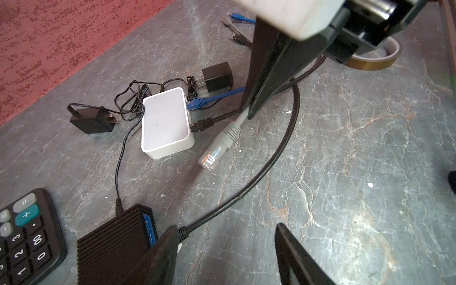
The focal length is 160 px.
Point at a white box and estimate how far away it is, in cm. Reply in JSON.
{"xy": [167, 135], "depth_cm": 22.3}
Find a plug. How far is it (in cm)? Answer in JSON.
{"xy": [92, 120], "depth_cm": 25.5}
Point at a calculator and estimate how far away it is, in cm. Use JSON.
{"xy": [45, 244], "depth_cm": 18.0}
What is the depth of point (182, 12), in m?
0.513
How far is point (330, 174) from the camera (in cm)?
18.7
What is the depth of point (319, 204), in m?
0.172
